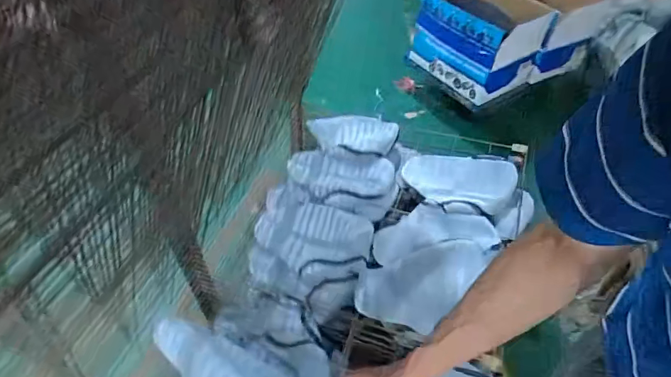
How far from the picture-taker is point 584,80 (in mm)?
1938

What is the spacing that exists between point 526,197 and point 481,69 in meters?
0.772

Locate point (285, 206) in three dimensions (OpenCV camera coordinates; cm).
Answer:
(-12.8, 4.6, 112.5)

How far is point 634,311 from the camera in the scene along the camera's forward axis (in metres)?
0.466

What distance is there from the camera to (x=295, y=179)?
1.161m

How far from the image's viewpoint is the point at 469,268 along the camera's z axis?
91.6cm

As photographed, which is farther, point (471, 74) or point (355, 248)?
point (471, 74)

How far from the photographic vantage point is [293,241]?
3.422 ft

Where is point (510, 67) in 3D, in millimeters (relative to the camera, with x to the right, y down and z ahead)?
(707, -491, 1701)

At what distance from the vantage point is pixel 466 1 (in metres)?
1.839

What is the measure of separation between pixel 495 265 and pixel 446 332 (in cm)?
10.3

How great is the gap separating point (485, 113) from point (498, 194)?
1020mm

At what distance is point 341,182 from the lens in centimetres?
109.3

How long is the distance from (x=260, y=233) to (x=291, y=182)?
166 millimetres

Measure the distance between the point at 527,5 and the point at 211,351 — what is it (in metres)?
1.923

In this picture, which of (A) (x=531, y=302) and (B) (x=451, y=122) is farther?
(B) (x=451, y=122)

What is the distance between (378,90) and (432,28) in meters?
0.441

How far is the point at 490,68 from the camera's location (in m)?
1.623

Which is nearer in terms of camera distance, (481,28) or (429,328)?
(429,328)

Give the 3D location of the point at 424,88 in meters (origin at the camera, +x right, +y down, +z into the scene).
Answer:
(0.437, -0.493, 2.090)

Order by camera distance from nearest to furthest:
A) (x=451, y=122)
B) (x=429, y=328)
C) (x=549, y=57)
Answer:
(x=429, y=328) → (x=549, y=57) → (x=451, y=122)

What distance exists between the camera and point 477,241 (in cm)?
94.3

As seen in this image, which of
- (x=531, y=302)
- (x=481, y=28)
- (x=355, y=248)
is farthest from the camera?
(x=481, y=28)
